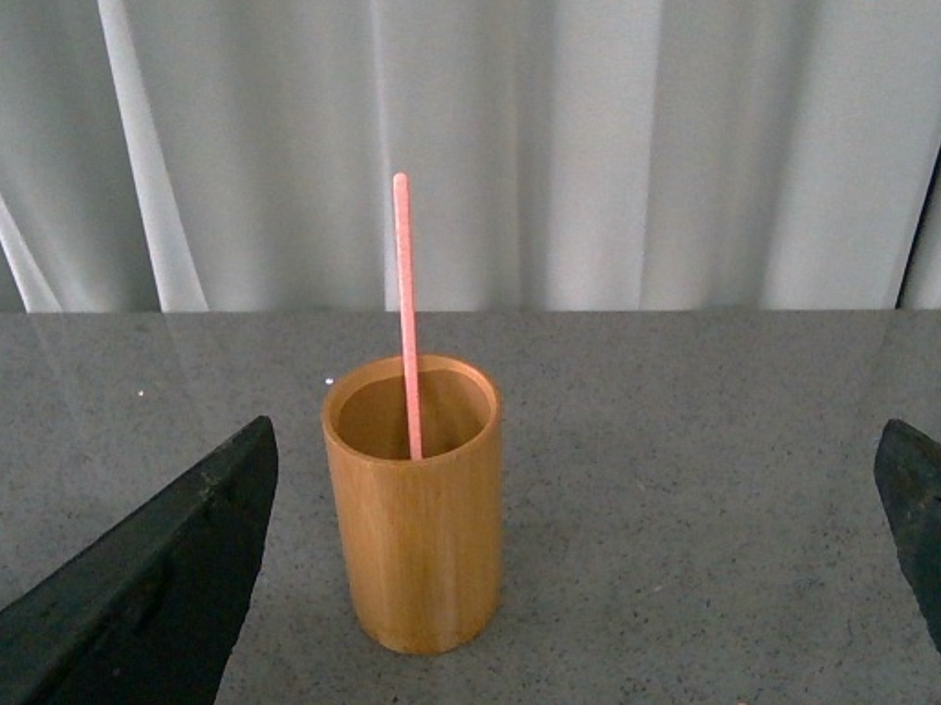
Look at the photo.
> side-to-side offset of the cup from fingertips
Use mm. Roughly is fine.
left: 46 mm
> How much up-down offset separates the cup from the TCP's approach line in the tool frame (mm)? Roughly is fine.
down: 186 mm
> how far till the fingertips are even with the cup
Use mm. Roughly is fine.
149 mm
